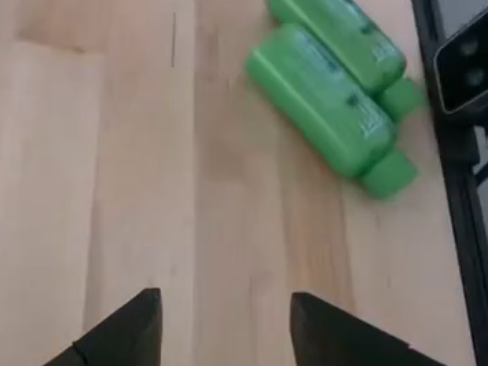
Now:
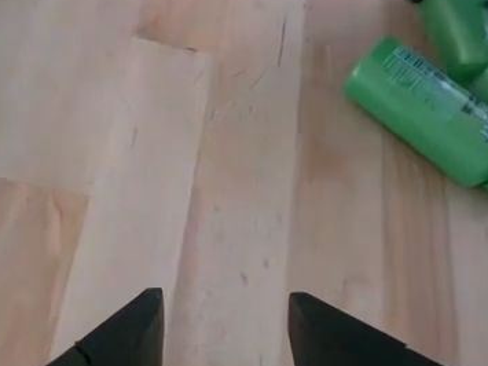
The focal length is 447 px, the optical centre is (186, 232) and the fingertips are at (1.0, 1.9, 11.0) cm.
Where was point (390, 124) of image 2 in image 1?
[287, 110]
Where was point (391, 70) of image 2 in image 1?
[289, 53]
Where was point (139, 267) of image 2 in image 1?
[46, 291]
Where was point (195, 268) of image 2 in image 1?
[103, 284]
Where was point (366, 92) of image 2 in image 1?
[267, 74]
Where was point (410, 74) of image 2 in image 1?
[306, 60]
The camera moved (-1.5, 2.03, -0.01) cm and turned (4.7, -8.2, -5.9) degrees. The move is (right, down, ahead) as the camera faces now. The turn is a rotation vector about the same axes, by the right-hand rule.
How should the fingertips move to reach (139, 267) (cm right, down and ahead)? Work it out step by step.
Same point in image 1: (46, 291)
Lens distortion: small
Corrected for the turn = (46, 291) rotated by (-4.7, 8.2, 5.9) degrees = (105, 315)
Disparity in y = 315 - 267 = 48 px
Pixels from centre = 315 - 232 = 83 px
Depth = (focal length * move down - pixels from centre * move ahead) / disparity = (447 * 2.03 - 83 * (-0.01)) / 48 = (907.41 - (-0.83)) / 48 = 908.24 / 48 = 18.9 cm
Right of the camera = (x - centre x) * depth / focal length = (139 - 186) * 18.9 / 447 = -2.0 cm
Down from the camera = (y - centre y) * depth / focal length = (267 - 232) * 18.9 / 447 = 1.5 cm
Offset = (right, down, depth) - fingertips = (-2.0, 1.5, 18.9) - (1.0, 1.9, 11.0) = (-3.0, -0.4, 7.9) cm
Would the fingertips close on that exact spot? no
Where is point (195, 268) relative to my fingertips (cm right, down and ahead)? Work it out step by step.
Same point in image 1: (103, 284)
Lens distortion: small
Corrected for the turn = (103, 284) rotated by (-4.7, 8.2, 5.9) degrees = (160, 315)
Disparity in y = 315 - 268 = 47 px
Pixels from centre = 315 - 232 = 83 px
Depth = (focal length * move down - pixels from centre * move ahead) / disparity = (447 * 2.03 - 83 * (-0.01)) / 47 = (907.41 - (-0.83)) / 47 = 908.24 / 47 = 19.3 cm
Right of the camera = (x - centre x) * depth / focal length = (195 - 186) * 19.3 / 447 = 0.4 cm
Down from the camera = (y - centre y) * depth / focal length = (268 - 232) * 19.3 / 447 = 1.6 cm
Offset = (right, down, depth) - fingertips = (0.4, 1.6, 19.3) - (1.0, 1.9, 11.0) = (-0.6, -0.3, 8.3) cm
Would the fingertips close on that exact spot? no
